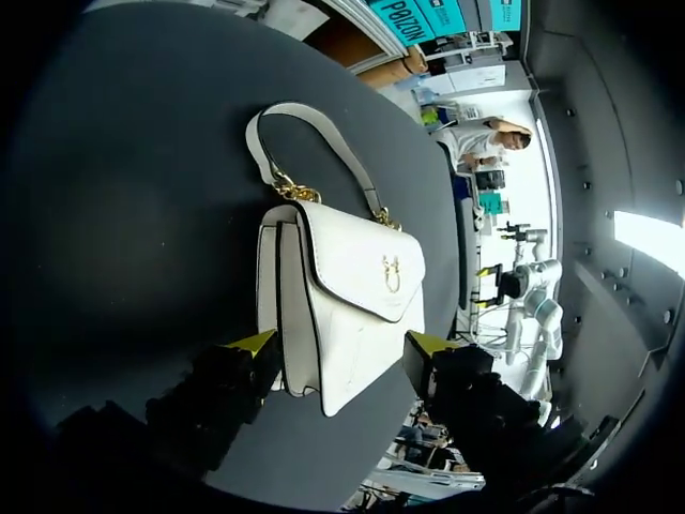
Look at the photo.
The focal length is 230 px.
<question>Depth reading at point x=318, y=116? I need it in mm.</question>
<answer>Maybe 193 mm.</answer>
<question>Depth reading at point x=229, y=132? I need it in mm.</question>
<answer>Maybe 134 mm.</answer>
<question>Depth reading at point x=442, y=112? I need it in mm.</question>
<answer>Maybe 3604 mm.</answer>
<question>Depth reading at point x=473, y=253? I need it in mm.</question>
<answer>Maybe 1646 mm.</answer>
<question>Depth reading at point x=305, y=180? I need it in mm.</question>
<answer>Maybe 197 mm.</answer>
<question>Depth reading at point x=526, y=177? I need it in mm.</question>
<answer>Maybe 3285 mm.</answer>
